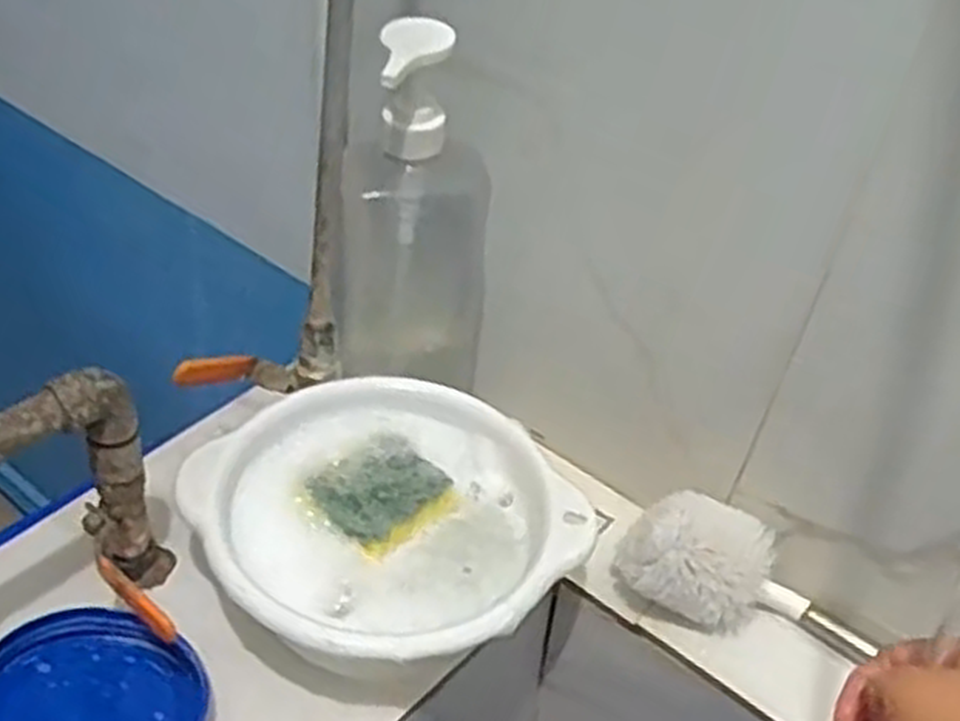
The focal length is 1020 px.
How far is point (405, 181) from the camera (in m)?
0.560
